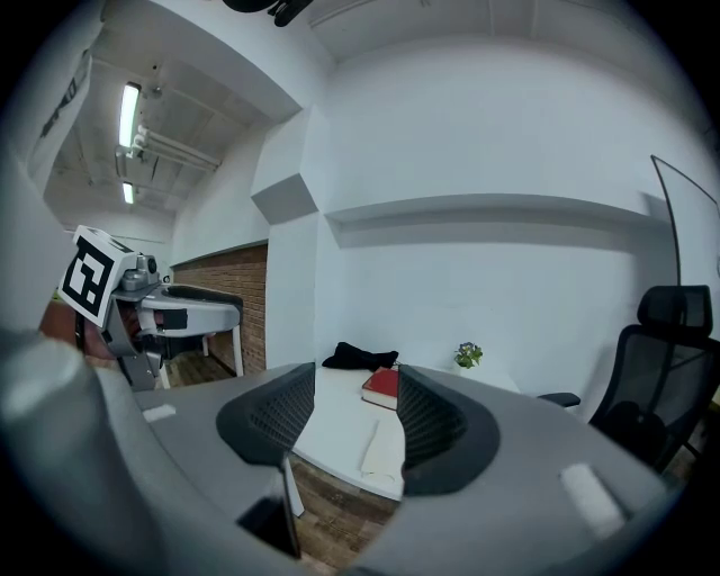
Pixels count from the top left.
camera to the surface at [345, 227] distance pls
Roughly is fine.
Depth: 89cm.
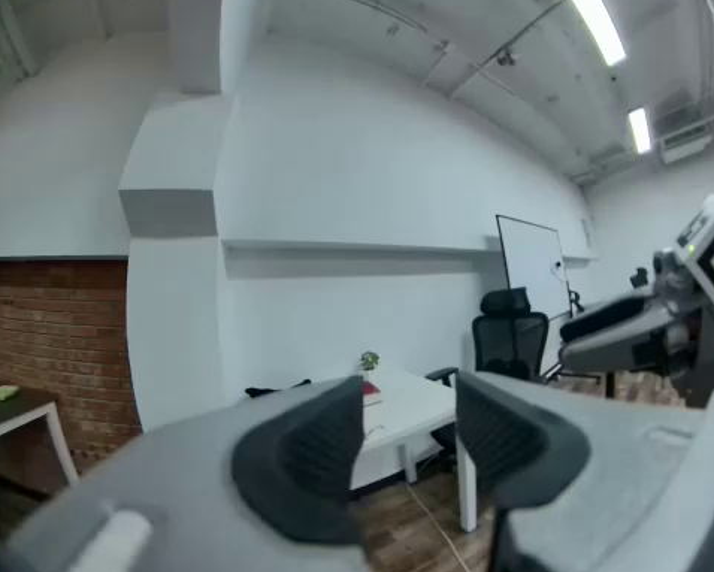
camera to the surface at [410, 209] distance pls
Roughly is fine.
Depth: 122cm.
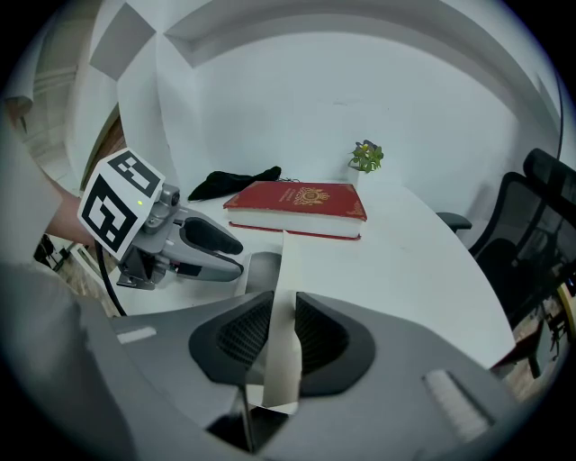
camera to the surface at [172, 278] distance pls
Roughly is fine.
Depth: 17cm.
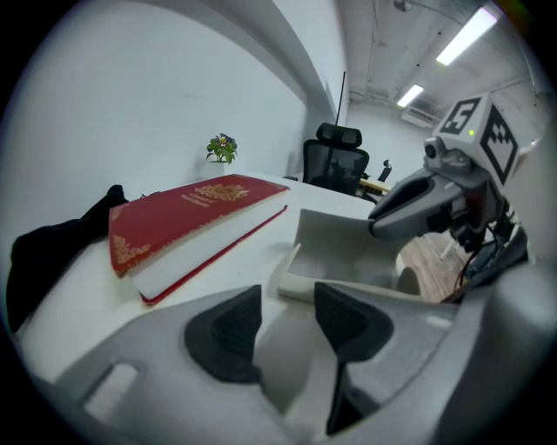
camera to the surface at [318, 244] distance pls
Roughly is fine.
Depth: 16cm.
